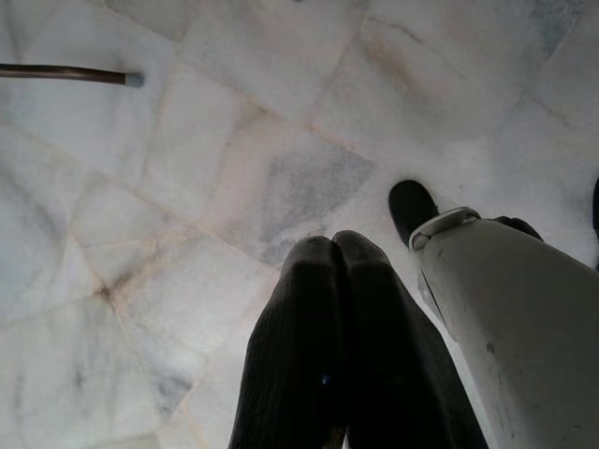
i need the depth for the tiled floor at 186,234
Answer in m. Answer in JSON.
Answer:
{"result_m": 0.746}
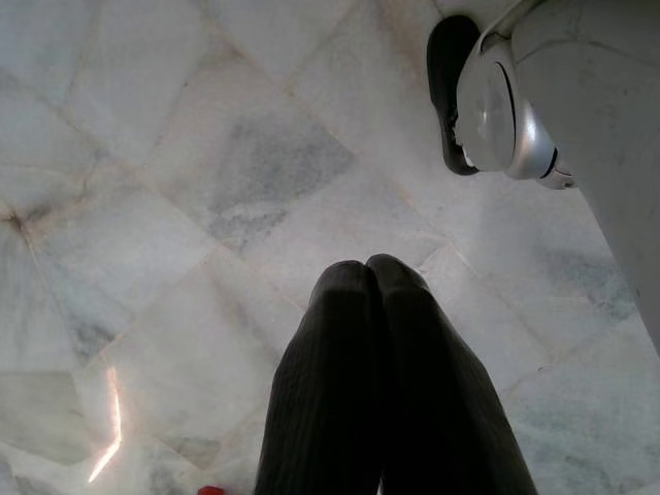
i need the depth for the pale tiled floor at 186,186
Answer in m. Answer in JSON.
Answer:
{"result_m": 0.666}
